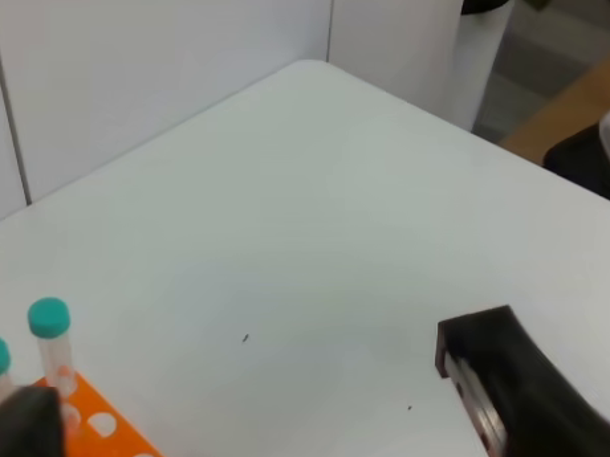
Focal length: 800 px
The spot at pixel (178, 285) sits 59.5 cm from the camera.
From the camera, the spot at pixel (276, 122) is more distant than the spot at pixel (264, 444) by 27.6 cm.
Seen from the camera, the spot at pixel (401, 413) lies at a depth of 52.0 cm.
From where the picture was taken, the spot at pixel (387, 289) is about 61.1 cm away.
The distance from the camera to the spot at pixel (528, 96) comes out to 208.6 cm.
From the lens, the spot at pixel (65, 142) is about 65.1 cm away.
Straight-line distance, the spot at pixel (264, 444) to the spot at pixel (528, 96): 175.7 cm.
